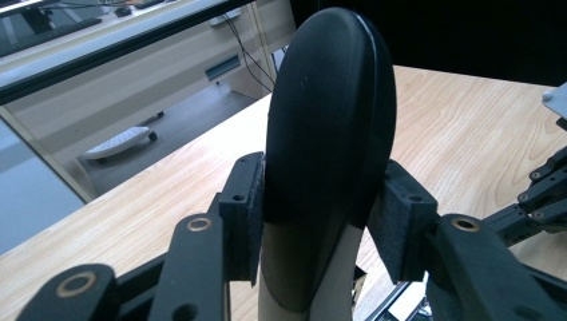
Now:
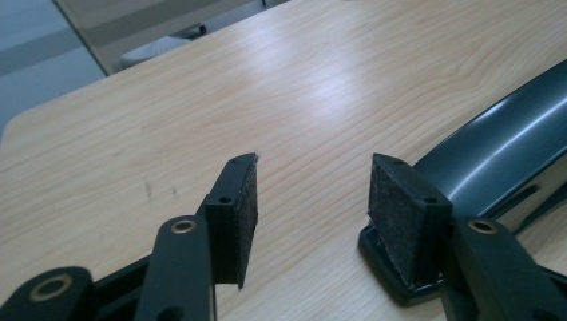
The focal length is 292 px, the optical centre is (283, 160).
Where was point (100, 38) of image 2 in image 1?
[54, 145]
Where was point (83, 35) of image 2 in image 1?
[35, 145]
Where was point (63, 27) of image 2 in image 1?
[13, 142]
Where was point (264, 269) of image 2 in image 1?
out of view
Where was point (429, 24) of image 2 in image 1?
hidden
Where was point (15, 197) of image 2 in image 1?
out of view
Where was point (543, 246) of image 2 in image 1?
out of view
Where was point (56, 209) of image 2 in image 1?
out of view
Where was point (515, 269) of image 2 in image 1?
on the gripper
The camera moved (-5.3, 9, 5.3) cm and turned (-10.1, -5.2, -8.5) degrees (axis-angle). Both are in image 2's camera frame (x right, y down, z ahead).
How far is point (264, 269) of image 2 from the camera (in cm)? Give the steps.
Match in image 1: out of view, so can't triangulate
Estimated depth ≈ 18.7 cm
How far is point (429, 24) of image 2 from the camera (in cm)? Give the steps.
Match in image 1: hidden, so can't triangulate
Estimated depth ≈ 36.5 cm
